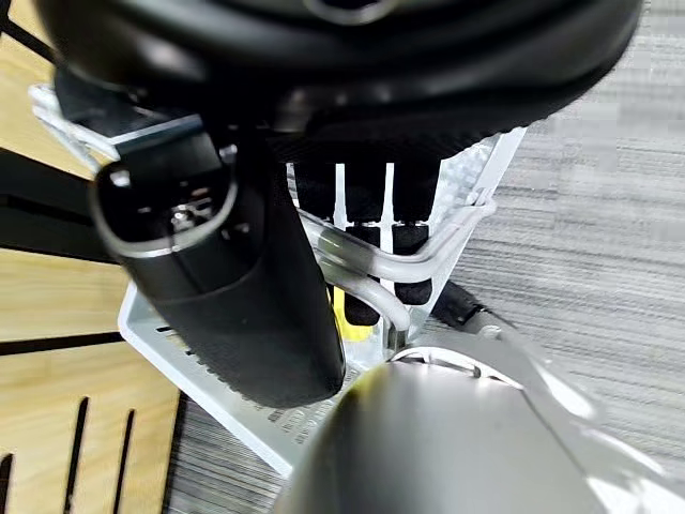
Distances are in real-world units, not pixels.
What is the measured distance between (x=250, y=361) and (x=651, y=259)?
69.4 cm

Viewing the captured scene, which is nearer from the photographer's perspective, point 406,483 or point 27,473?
point 406,483

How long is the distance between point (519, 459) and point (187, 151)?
143mm

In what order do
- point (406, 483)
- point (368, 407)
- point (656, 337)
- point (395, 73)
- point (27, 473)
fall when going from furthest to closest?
1. point (656, 337)
2. point (27, 473)
3. point (368, 407)
4. point (406, 483)
5. point (395, 73)

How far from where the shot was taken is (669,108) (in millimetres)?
534

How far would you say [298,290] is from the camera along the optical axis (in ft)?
0.219

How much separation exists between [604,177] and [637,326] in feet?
0.829

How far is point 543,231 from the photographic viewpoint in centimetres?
56.9

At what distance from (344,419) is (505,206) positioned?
574mm

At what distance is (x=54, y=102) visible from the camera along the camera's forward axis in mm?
160

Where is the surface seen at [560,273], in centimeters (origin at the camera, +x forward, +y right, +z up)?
(55.7, 37.6, -1.1)

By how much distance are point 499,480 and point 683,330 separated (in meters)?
0.632

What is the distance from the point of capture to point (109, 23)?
0.131 ft

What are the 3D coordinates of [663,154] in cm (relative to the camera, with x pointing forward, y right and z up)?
(53.1, 53.4, 18.7)

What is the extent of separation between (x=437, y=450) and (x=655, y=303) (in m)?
0.623

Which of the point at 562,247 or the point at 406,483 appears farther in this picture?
the point at 562,247

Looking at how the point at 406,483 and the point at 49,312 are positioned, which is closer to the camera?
the point at 406,483

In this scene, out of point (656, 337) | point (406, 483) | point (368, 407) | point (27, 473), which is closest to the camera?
point (406, 483)

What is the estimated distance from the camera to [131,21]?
0.040 metres

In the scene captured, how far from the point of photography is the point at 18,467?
376 millimetres

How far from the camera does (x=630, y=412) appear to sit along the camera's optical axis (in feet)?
1.688

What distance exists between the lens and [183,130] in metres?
0.051

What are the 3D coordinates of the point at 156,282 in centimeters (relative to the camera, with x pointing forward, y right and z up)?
(5.5, -3.1, -0.3)
